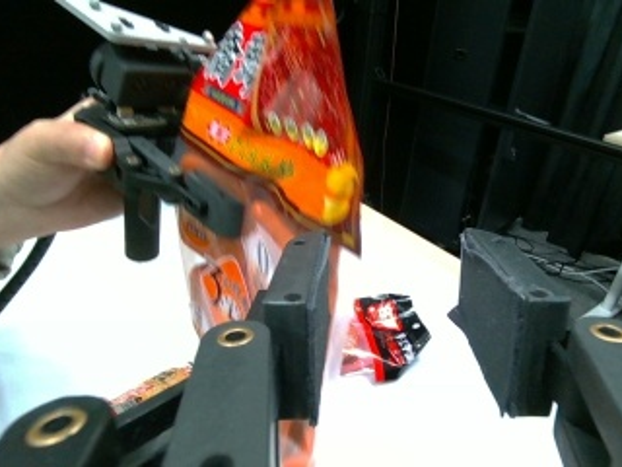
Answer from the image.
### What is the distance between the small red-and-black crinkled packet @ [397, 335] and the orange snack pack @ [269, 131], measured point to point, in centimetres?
Roughly 32.2 centimetres.

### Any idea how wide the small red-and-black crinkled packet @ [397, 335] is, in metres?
roughly 0.066 metres

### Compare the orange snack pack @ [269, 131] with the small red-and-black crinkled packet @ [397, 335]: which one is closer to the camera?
It's the orange snack pack.

